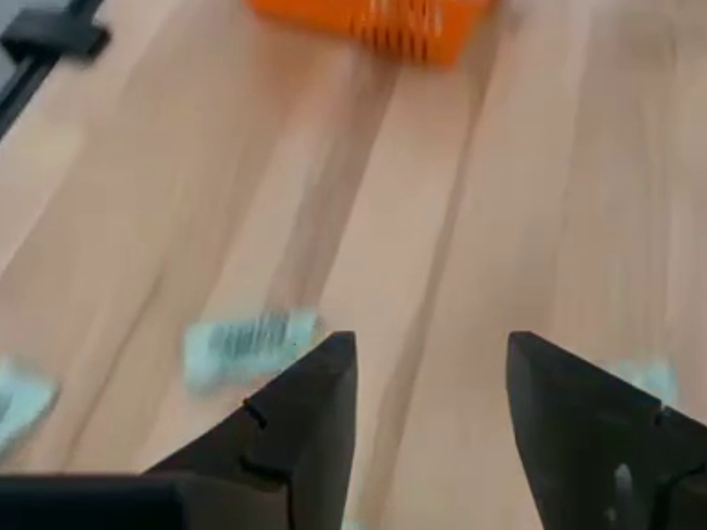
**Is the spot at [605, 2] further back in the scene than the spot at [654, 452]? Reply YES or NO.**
YES.

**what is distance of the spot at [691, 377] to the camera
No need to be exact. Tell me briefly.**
The spot at [691, 377] appears at a camera distance of 0.23m.

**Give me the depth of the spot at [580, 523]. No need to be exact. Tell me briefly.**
The depth of the spot at [580, 523] is 0.08m.

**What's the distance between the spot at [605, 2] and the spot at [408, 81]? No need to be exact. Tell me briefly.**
distance from the spot at [605, 2] to the spot at [408, 81] is roughly 0.13m

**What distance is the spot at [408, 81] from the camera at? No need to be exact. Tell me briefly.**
The spot at [408, 81] has a depth from the camera of 0.31m.

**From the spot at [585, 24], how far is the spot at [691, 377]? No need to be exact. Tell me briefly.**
Straight-line distance, the spot at [585, 24] to the spot at [691, 377]: 0.20m.

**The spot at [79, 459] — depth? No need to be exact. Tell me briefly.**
Measured from the camera, the spot at [79, 459] is 0.23m away.

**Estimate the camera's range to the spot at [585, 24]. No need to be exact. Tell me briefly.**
In this image, the depth of the spot at [585, 24] is roughly 0.32m.

